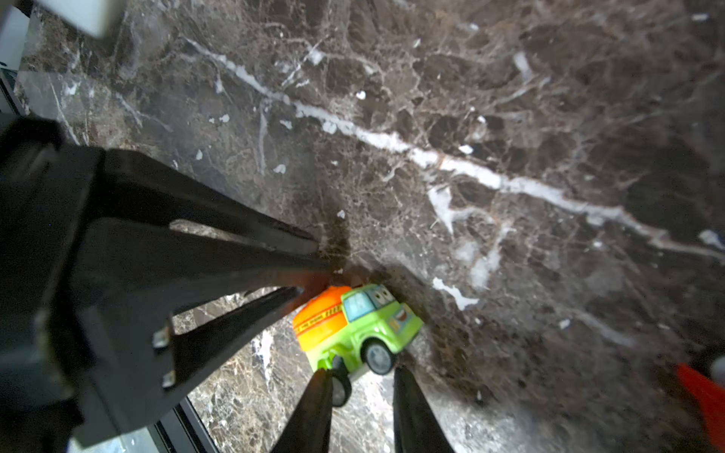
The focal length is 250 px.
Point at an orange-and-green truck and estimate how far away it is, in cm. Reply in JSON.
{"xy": [353, 326], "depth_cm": 9.7}
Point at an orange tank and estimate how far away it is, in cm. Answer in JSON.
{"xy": [321, 319], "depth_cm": 10.4}
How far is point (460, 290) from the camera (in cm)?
10.6
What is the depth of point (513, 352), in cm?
9.9
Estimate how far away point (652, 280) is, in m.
0.08
